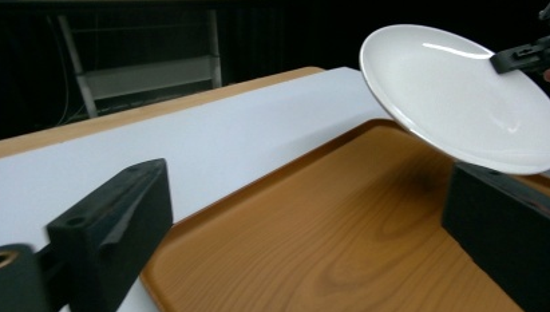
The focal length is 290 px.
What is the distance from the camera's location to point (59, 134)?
409 millimetres

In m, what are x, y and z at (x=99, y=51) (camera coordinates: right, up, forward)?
(-0.910, 0.542, 1.506)

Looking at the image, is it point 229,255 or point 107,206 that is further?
point 229,255

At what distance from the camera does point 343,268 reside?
0.222 m

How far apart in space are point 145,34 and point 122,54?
0.165m

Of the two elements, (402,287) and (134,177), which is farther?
(402,287)

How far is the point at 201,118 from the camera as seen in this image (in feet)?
1.433

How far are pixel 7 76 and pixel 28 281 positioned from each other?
1643 millimetres

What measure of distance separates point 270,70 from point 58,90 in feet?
4.362

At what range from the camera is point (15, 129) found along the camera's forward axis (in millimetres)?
1272

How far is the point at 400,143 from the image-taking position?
1.265 ft

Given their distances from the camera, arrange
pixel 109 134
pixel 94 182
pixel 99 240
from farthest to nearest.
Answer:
pixel 109 134, pixel 94 182, pixel 99 240

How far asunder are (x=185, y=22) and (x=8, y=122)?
99.4cm

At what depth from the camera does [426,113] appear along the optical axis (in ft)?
0.883

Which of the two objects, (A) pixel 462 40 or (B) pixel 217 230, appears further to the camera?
(A) pixel 462 40

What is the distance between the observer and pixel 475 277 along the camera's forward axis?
0.217 meters

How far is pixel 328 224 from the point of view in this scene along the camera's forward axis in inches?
10.23

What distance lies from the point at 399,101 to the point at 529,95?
149 mm

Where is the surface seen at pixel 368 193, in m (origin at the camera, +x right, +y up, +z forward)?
(0.097, -0.039, 0.299)

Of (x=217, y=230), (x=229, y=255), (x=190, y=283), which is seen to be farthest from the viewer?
(x=217, y=230)

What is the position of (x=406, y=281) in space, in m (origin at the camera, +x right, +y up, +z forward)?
(0.097, -0.093, 0.213)

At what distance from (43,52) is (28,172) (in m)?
1.498

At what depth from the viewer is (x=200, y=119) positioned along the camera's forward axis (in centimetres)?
43.4
